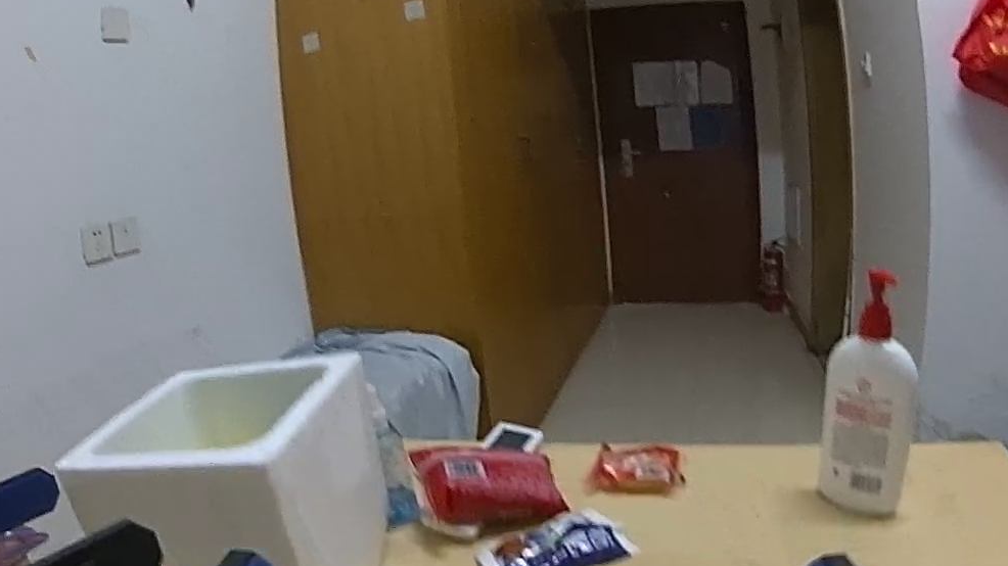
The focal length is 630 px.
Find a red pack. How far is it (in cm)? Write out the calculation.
Position in the image: (469, 485)
Opposite edges: (419, 488), (554, 482)
Span in the image = √((554 − 419)² + (488 − 482)²) = 135 px
Physical span ≈ 11.0 cm
Distance from the camera = focal length × physical span / span in the image = 630 × 11.0 / 135 = 51.3 cm
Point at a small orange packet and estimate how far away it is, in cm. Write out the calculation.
Position in the image: (650, 467)
Opposite edges: (592, 467), (681, 469)
Span in the image = √((681 − 592)² + (469 − 467)²) = 89 px
Physical span ≈ 8.0 cm
Distance from the camera = focal length × physical span / span in the image = 630 × 8.0 / 89 = 56.6 cm
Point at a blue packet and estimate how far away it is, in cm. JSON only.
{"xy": [520, 564], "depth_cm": 43.7}
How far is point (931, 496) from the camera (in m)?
0.467
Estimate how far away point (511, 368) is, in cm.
216.1
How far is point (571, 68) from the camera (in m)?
3.167
